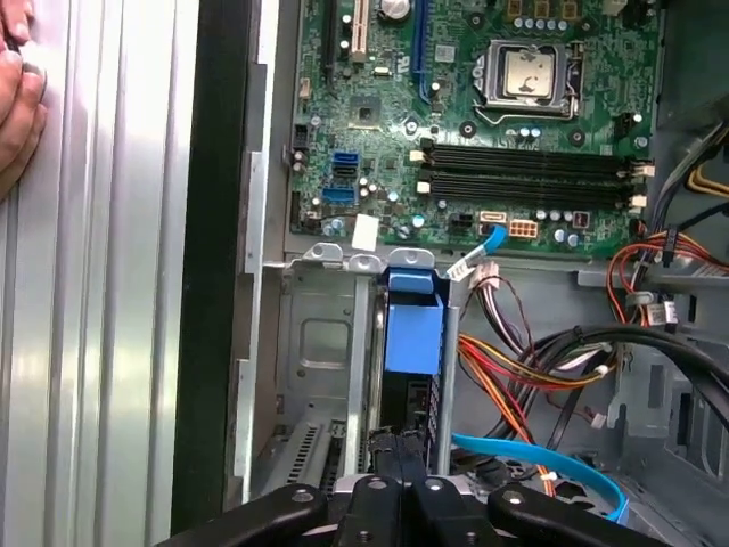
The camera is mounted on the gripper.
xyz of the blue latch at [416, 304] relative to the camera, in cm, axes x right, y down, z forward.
2.0, 1.0, 17.8

